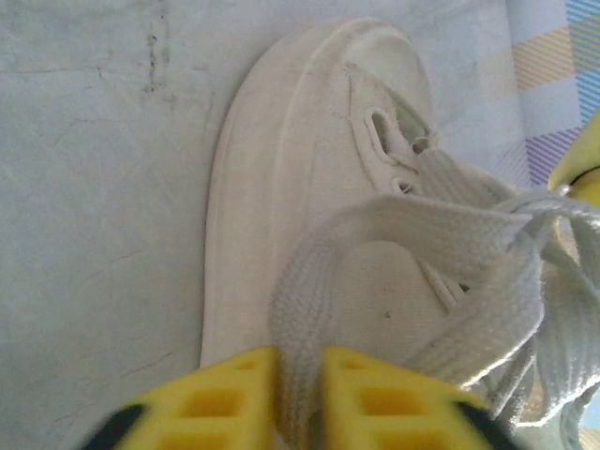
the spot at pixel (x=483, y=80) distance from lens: 0.45 m
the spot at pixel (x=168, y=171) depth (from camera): 0.13 m
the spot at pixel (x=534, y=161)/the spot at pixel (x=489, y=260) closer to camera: the spot at pixel (x=489, y=260)
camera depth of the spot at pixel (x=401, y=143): 0.13 m
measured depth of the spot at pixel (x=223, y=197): 0.13 m
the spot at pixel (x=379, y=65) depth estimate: 0.14 m
